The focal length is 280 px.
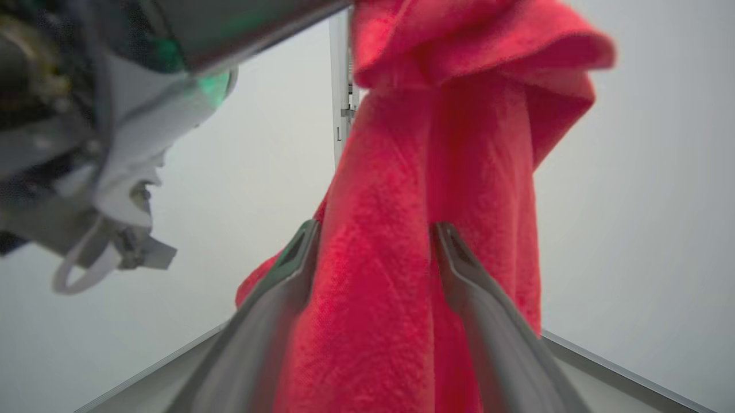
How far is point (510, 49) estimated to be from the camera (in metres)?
0.07

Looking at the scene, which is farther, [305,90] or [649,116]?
[305,90]

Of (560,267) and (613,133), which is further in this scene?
(560,267)

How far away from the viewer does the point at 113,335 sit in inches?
18.67

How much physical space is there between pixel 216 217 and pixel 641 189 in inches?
29.70

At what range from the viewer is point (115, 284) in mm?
454

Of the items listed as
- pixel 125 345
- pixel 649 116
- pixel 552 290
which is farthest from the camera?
pixel 552 290

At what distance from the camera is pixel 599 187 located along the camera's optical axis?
48.4 cm

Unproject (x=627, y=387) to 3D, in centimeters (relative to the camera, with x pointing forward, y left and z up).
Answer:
(53.9, -52.5, -36.8)

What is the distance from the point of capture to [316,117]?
2.177ft

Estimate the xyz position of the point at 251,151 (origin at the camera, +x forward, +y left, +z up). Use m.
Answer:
(0.565, 0.231, 0.107)

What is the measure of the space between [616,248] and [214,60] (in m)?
0.66

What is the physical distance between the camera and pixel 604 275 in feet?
1.70

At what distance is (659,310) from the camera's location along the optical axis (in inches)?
18.69

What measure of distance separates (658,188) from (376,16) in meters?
0.59

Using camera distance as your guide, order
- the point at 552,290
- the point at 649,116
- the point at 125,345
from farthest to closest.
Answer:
the point at 552,290 > the point at 125,345 > the point at 649,116

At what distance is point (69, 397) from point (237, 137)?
1.748ft

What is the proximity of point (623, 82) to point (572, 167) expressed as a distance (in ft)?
0.48

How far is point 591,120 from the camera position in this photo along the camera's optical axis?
1.514 feet

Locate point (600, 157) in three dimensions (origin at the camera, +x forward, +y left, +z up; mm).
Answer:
(469, -397, 81)

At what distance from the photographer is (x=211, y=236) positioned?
55.6 centimetres

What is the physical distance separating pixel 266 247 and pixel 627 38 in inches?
30.16
